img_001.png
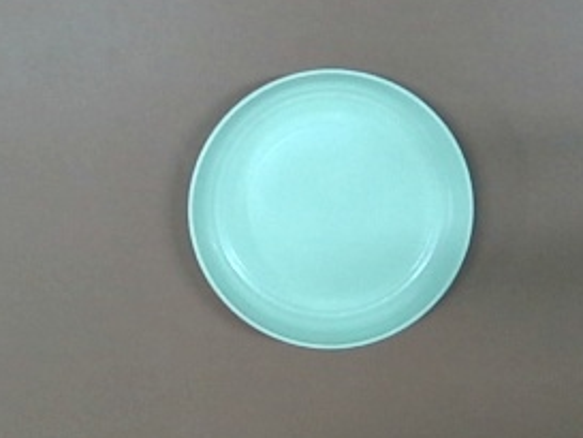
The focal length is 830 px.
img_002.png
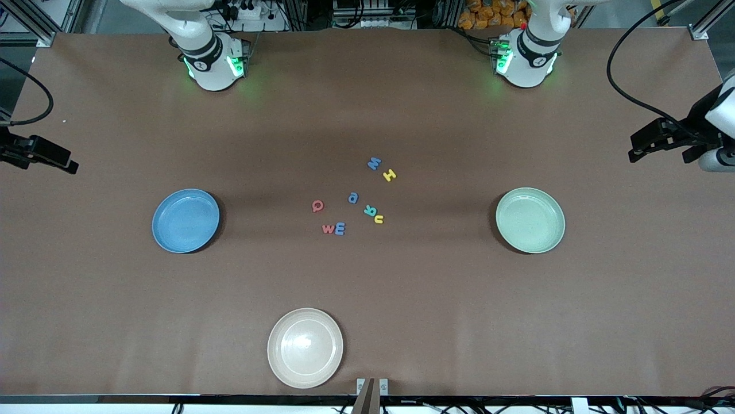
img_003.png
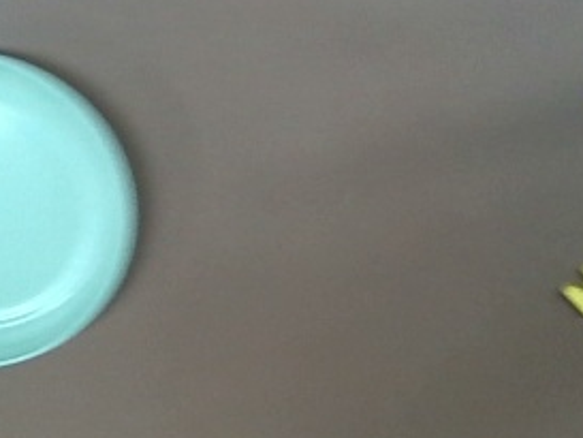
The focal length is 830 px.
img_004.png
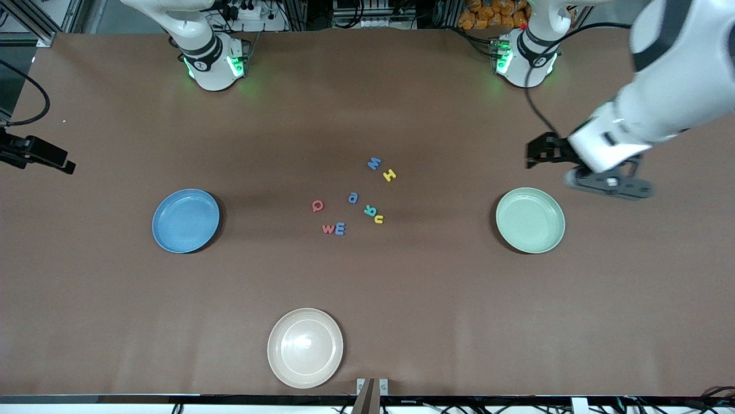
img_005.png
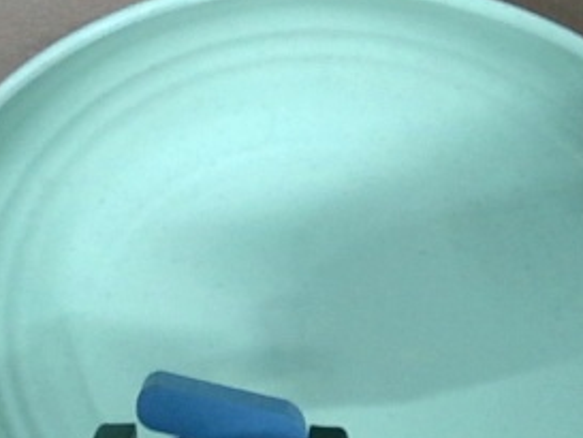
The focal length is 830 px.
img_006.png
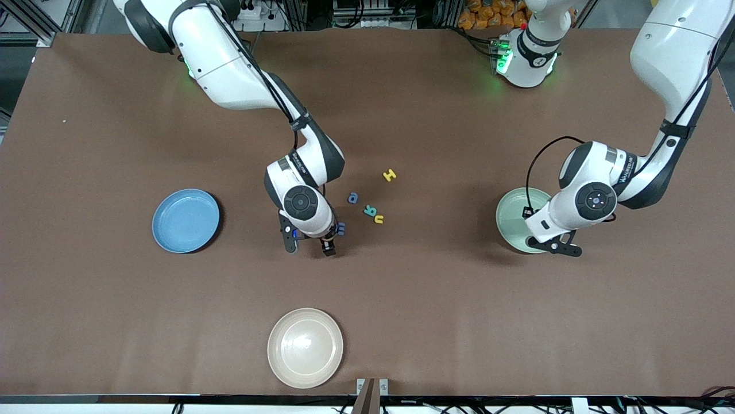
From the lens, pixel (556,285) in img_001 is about 62.1 cm away.
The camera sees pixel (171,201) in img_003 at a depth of 54.0 cm.
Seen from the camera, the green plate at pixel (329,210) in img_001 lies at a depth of 60.3 cm.
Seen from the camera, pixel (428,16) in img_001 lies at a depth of 58.4 cm.
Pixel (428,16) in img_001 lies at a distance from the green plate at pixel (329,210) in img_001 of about 15.5 cm.
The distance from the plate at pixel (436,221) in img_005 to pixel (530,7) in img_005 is 5.0 cm.
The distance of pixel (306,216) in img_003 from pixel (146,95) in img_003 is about 13.3 cm.
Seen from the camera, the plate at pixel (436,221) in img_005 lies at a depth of 18.5 cm.
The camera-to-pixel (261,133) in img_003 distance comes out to 53.8 cm.
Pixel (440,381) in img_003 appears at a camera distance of 60.5 cm.
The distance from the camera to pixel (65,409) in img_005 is 21.4 cm.
